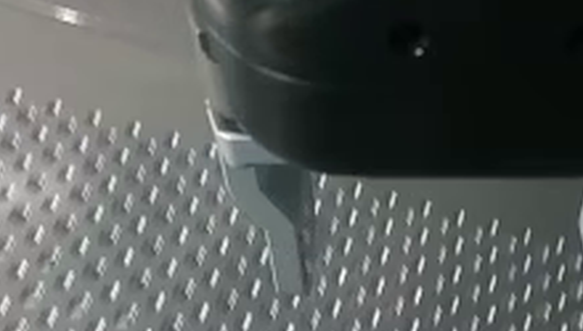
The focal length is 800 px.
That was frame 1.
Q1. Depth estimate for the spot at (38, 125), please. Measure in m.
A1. 0.427 m

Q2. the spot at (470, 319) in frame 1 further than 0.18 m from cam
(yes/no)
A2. yes

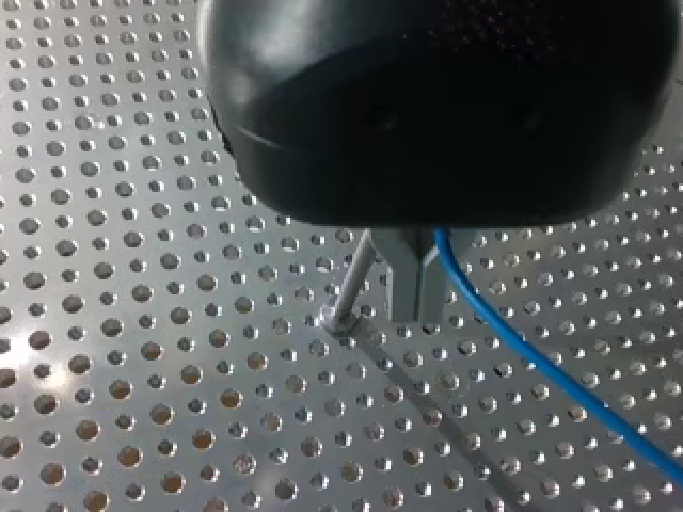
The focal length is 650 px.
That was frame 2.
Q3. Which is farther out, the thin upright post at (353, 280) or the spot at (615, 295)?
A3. the spot at (615, 295)

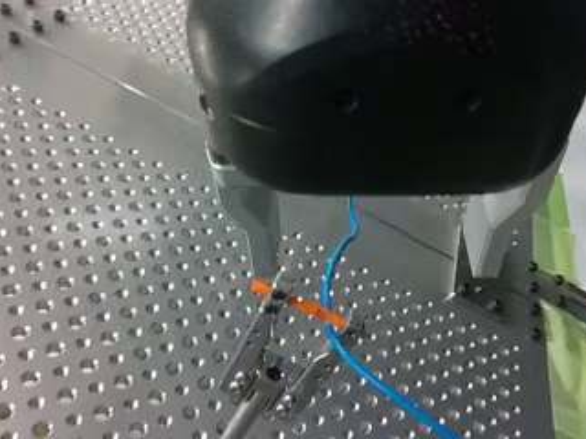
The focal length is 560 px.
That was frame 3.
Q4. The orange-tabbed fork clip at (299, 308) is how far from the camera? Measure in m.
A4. 0.173 m

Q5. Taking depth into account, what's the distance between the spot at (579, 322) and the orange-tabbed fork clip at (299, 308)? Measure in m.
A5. 0.418 m

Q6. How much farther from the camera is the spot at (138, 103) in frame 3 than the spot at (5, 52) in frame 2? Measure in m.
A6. 0.134 m

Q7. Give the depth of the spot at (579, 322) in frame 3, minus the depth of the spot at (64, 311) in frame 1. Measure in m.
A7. 0.130 m

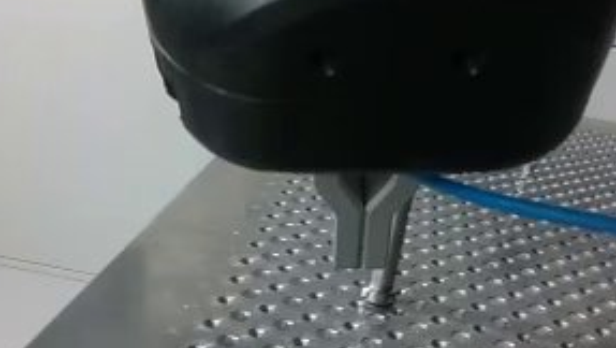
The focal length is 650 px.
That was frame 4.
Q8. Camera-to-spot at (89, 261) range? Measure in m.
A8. 1.486 m

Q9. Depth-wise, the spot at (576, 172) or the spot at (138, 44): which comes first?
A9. the spot at (576, 172)

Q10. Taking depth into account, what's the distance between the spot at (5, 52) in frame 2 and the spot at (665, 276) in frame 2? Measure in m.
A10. 0.369 m

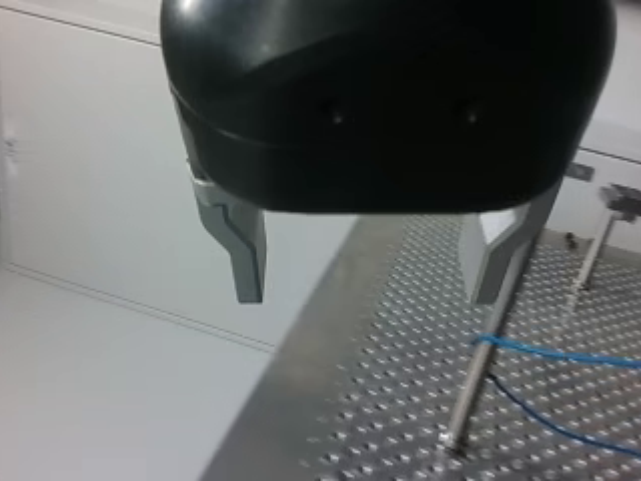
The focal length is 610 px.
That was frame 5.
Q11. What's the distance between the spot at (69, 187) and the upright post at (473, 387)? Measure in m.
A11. 1.394 m

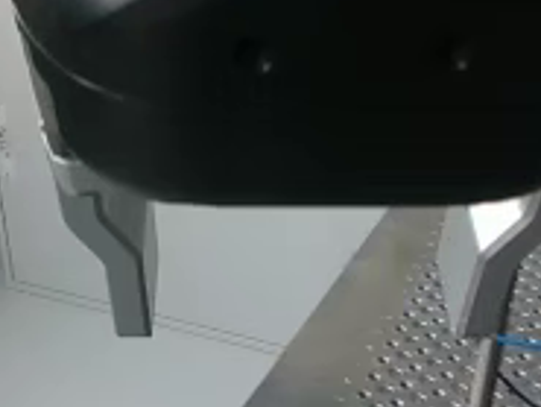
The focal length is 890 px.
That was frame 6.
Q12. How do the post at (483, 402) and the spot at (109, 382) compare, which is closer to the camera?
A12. the post at (483, 402)

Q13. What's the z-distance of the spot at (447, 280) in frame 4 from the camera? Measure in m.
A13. 0.344 m

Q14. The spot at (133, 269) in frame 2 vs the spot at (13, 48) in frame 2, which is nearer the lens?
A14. the spot at (133, 269) in frame 2

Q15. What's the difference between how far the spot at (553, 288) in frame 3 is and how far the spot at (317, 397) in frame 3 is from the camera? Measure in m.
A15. 0.176 m

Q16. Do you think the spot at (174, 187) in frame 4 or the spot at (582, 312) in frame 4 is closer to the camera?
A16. the spot at (582, 312) in frame 4

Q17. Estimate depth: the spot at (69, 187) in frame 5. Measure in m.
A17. 1.535 m

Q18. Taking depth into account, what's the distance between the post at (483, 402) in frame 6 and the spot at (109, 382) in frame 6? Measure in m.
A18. 1.280 m

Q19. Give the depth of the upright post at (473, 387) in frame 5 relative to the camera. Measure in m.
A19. 0.363 m

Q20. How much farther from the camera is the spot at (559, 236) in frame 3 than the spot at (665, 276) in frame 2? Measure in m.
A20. 0.236 m

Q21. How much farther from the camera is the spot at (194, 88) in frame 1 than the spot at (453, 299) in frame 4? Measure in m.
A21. 0.139 m

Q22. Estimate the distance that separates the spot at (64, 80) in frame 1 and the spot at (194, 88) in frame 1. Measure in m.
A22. 0.067 m

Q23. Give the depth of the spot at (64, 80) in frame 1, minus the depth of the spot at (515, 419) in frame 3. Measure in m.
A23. 0.066 m

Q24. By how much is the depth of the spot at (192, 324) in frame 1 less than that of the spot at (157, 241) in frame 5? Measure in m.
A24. 1.158 m

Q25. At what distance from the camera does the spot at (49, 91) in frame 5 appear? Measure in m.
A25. 1.445 m

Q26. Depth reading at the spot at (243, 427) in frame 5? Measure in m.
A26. 0.363 m

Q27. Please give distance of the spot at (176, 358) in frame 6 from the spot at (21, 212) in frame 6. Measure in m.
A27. 0.456 m

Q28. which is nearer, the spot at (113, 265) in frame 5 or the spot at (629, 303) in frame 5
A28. the spot at (629, 303) in frame 5

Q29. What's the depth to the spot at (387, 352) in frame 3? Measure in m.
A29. 0.387 m

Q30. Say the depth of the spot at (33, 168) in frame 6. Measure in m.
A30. 1.777 m

